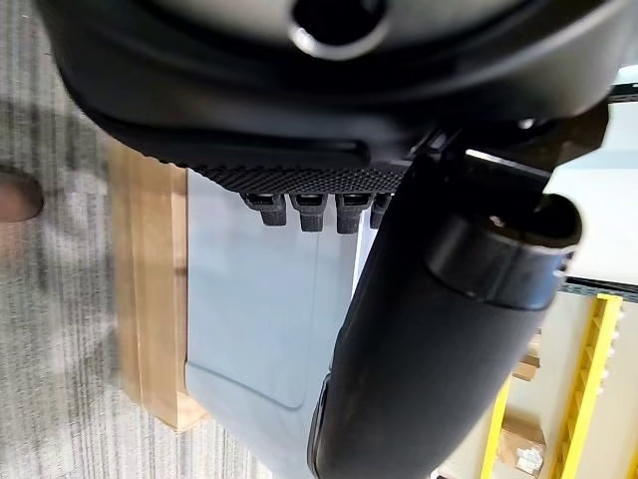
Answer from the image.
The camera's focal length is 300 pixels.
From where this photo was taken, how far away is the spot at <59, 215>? 44.7 cm
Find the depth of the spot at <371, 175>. 8.5 cm
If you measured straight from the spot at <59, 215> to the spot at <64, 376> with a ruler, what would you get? 25.6 cm
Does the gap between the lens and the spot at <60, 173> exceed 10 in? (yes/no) yes
